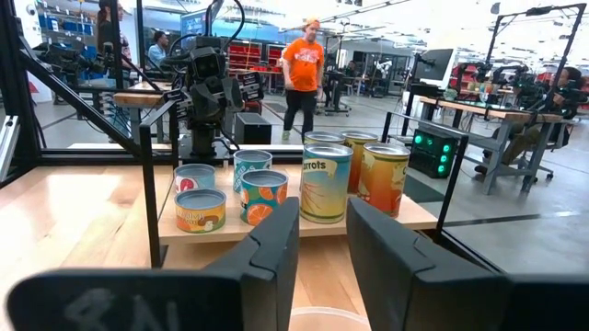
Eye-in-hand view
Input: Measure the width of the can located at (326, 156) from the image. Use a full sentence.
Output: To grasp the can located at (326, 156), the gripper must open about 6.4 cm.
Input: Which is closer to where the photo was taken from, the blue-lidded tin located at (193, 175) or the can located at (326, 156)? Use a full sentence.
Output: Looking at the blue-lidded tin located at (193, 175) and the can located at (326, 156), what sits nearer the lens is the can.
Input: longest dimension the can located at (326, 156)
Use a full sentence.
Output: Measured end to end, the can located at (326, 156) is approximately 11.1 cm.
